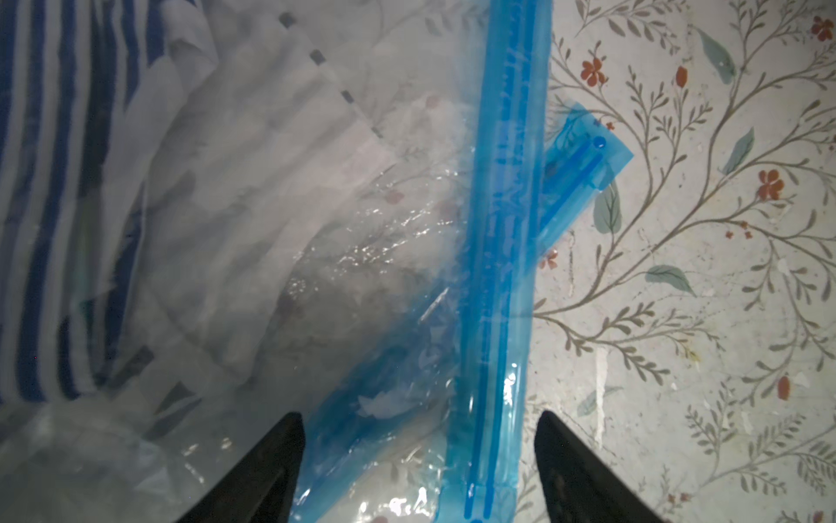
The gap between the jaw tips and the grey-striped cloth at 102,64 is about 16.1 centimetres.
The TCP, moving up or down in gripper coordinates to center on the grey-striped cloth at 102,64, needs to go 9.9 centimetres up.
